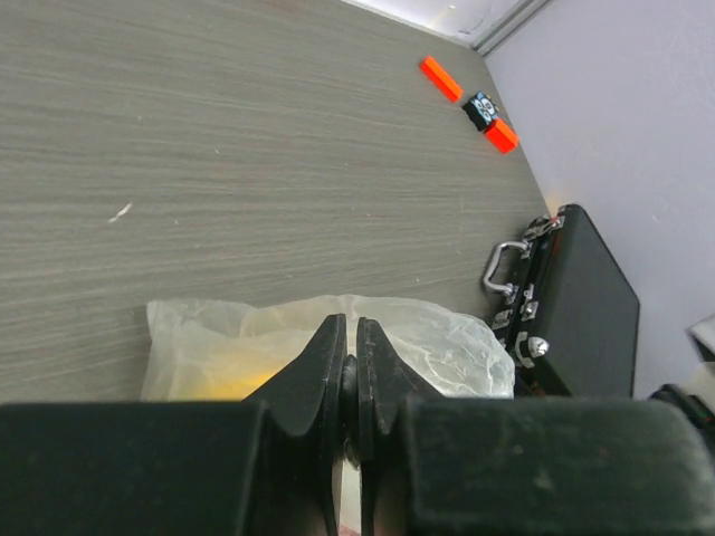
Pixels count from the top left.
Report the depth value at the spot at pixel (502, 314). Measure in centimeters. ~56.7 centimeters
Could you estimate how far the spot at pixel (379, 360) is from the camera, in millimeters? ~104 millimeters
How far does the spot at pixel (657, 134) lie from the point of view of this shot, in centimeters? ~71.0 centimeters
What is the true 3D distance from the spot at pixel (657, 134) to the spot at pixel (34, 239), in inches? ~31.0 inches
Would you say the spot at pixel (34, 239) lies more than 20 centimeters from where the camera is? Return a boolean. true
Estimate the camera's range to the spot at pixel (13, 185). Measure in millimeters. ~329 millimeters
